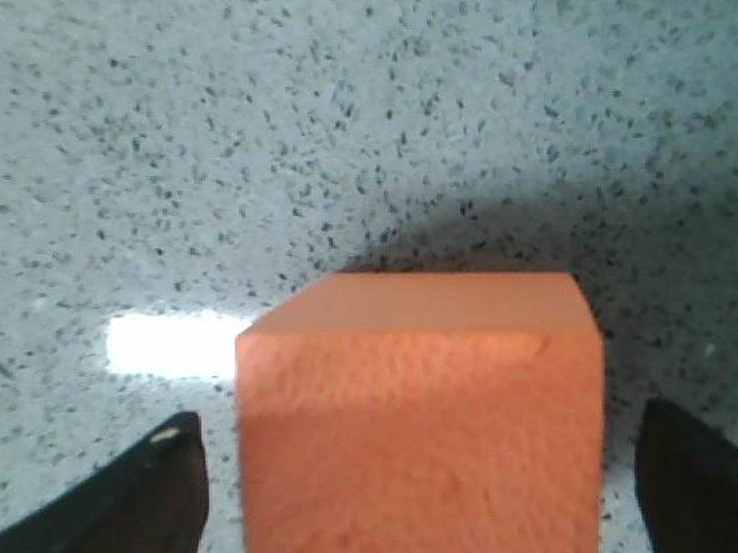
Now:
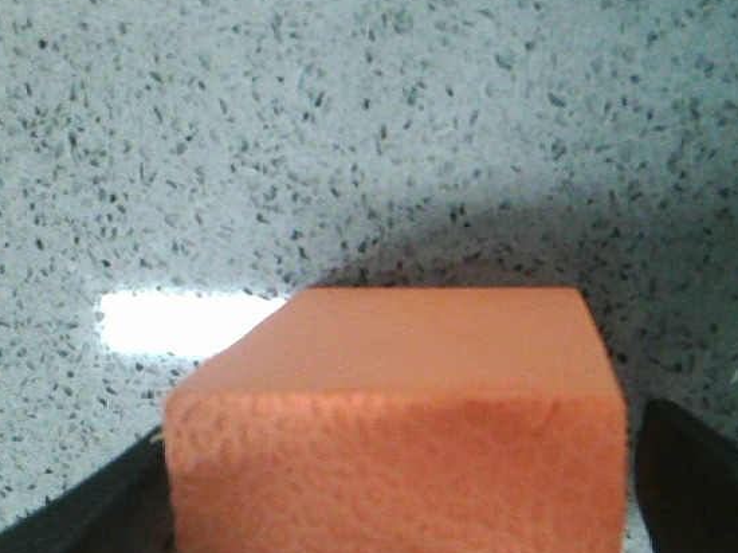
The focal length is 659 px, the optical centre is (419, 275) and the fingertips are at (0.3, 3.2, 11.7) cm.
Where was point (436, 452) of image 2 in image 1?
[450, 380]
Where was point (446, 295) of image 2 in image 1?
[455, 277]
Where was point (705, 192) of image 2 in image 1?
[678, 189]
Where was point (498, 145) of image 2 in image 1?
[501, 149]
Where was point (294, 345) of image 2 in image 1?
[332, 306]
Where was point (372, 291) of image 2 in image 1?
[391, 275]
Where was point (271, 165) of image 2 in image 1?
[306, 166]
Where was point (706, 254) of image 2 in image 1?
[680, 243]
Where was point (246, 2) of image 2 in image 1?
[289, 29]
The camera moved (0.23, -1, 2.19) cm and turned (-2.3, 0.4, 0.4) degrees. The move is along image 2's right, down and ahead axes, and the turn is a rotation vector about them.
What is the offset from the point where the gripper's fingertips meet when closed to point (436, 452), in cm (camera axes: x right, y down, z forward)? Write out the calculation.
Match in image 1: (450, 380)
Lens distortion: small
With the camera's turn undone = (450, 380) rotated by (2.3, -0.4, -0.4) degrees = (446, 353)
Parallax in y = 353 - 452 = -99 px
Pixels from centre = 353 - 275 = 78 px
Depth = (focal length * move down - pixels from centre * move ahead) / parallax = (659 * (-1) - 78 * 2.19) / (-99) = (-659 - 170.82) / (-99) = -829.82 / (-99) = 8.4 cm
Right of the camera = (x - centre x) * depth / focal length = (436 - 419) * 8.4 / 659 = 0.2 cm
Down from the camera = (y - centre y) * depth / focal length = (452 - 275) * 8.4 / 659 = 2.3 cm
From the fingertips = (right, down, depth) - fingertips = (0.2, 2.3, 8.4) - (0.3, 3.2, 11.7) = (-0.1, -0.9, -3.3) cm
Between the fingers? no
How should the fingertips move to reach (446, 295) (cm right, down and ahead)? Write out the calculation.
Match in image 1: (455, 277)
Lens distortion: small
With the camera's turn undone = (455, 277) rotated by (2.3, -0.4, -0.4) degrees = (450, 250)
Parallax in y = 250 - 295 = -45 px
Pixels from centre = 250 - 275 = -25 px
Depth = (focal length * move down - pixels from centre * move ahead) / parallax = (659 * (-1) - (-25) * 2.19) / (-45) = (-659 - (-54.75)) / (-45) = -604.25 / (-45) = 13.4 cm
Right of the camera = (x - centre x) * depth / focal length = (446 - 419) * 13.4 / 659 = 0.5 cm
Down from the camera = (y - centre y) * depth / focal length = (295 - 275) * 13.4 / 659 = 0.4 cm
From the fingertips = (right, down, depth) - fingertips = (0.5, 0.4, 13.4) - (0.3, 3.2, 11.7) = (0.2, -2.8, 1.7) cm
Between the fingers? no
